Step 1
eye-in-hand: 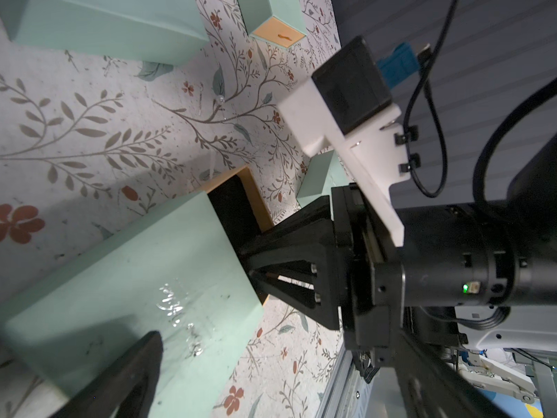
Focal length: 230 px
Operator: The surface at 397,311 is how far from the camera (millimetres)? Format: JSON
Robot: {"value_mm": 103}
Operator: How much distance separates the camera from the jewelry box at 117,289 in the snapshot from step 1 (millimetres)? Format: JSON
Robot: {"value_mm": 92}
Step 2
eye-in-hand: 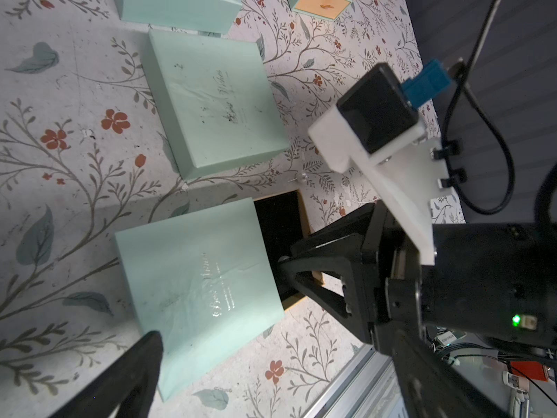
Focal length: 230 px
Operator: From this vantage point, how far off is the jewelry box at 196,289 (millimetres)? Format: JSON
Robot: {"value_mm": 140}
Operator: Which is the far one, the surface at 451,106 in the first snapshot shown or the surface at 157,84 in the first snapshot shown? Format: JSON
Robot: {"value": "surface at 451,106 in the first snapshot shown"}
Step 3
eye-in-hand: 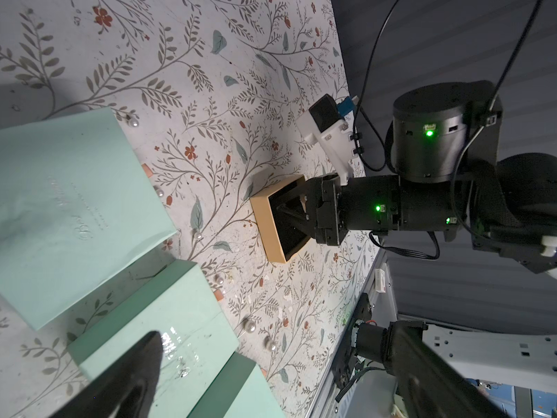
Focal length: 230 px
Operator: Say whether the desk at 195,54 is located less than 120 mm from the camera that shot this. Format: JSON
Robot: {"value": false}
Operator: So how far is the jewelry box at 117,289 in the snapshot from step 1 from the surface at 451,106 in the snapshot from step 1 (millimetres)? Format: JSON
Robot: {"value_mm": 697}
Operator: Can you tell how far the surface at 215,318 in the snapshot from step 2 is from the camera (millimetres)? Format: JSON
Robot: {"value_mm": 145}
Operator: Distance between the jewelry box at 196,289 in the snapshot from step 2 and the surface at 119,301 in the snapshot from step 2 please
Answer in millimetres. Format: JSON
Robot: {"value_mm": 57}
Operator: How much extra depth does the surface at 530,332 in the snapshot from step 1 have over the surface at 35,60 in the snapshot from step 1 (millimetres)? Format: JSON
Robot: {"value_mm": 179}
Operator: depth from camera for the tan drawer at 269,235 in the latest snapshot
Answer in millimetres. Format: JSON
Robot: {"value_mm": 301}
